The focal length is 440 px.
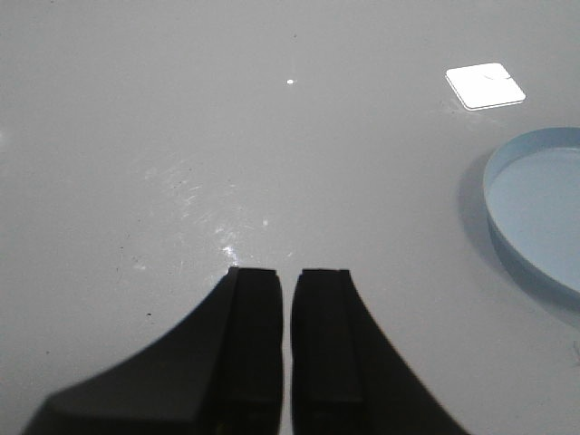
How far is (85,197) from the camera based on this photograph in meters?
0.42

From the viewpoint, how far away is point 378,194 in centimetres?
40.3

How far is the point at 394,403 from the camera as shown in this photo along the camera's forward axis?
0.229 feet

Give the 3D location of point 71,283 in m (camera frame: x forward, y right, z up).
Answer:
(0.358, -0.175, -0.069)

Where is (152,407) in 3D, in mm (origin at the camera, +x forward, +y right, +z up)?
(63, -19, -29)

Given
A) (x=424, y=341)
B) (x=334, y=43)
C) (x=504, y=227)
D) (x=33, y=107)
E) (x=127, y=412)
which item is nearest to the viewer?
(x=127, y=412)

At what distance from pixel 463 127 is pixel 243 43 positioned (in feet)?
0.96

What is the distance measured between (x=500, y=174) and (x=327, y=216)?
16.5 cm

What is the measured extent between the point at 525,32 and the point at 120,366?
0.63 metres

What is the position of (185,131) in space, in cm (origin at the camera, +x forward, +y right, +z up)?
(46.8, -11.1, 6.9)

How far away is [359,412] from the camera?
70 mm

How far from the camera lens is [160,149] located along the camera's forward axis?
0.45m

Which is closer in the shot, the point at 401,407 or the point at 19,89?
the point at 401,407

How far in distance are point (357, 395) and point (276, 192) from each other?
1.119 feet

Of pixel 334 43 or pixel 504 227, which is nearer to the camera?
pixel 504 227

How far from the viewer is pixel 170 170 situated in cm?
43.3

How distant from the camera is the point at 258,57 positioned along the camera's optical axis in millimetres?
550

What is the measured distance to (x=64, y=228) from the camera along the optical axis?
39.3 centimetres

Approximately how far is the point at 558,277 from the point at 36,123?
52.1 centimetres

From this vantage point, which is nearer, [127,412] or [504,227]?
[127,412]

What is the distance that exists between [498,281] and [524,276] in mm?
21

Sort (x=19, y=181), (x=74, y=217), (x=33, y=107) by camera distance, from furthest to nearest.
1. (x=33, y=107)
2. (x=19, y=181)
3. (x=74, y=217)

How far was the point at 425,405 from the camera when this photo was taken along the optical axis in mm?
70
